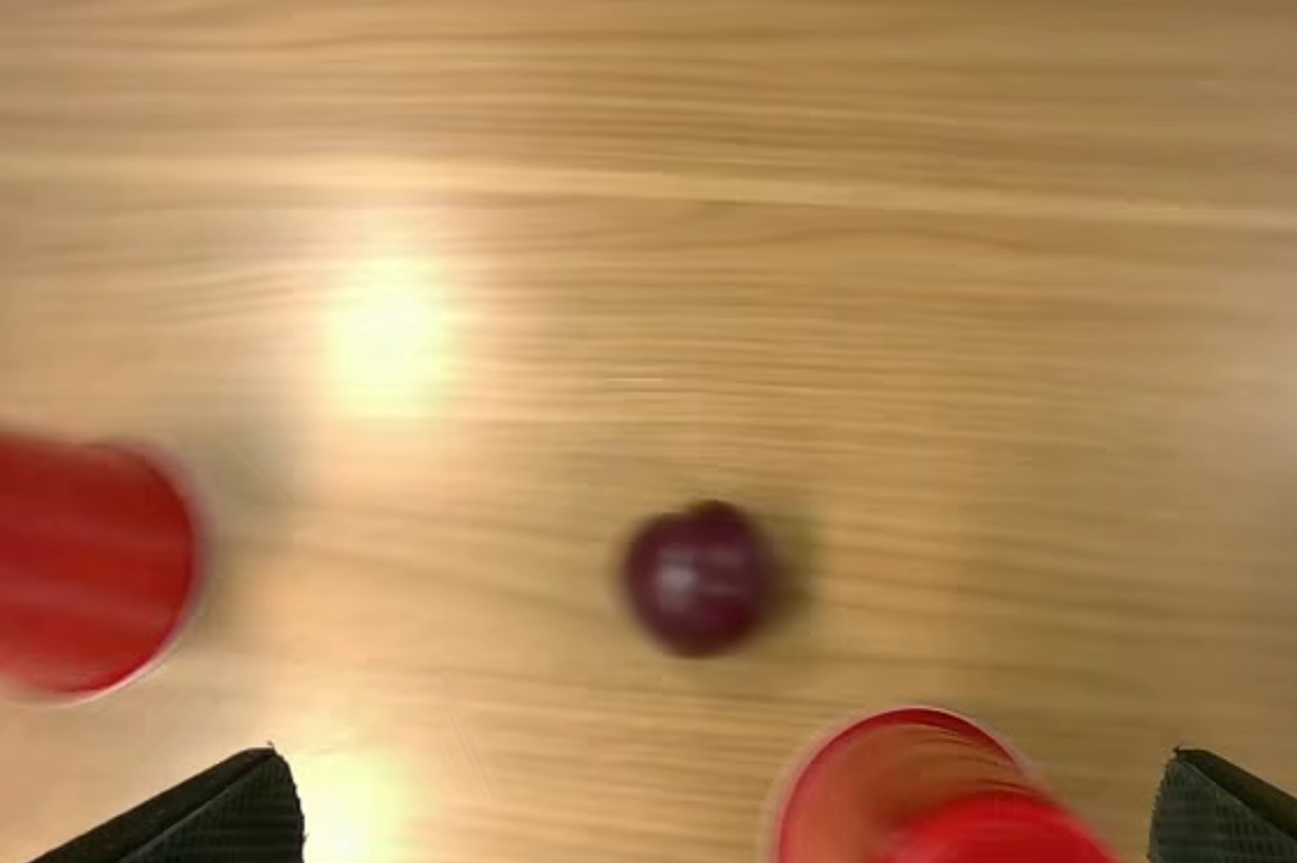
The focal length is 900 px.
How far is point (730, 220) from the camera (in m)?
0.353
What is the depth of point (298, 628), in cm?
32.0
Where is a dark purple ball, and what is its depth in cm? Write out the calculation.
Position in the image: (698, 566)
Endpoints: (631, 602), (770, 558)
Apparent span = √((770 − 631)² + (602 − 558)²) = 146 px
Physical span ≈ 4.5 cm
Depth = focal length × physical span / apparent span = 900 × 4.5 / 146 = 27.7 cm
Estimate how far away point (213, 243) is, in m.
0.359
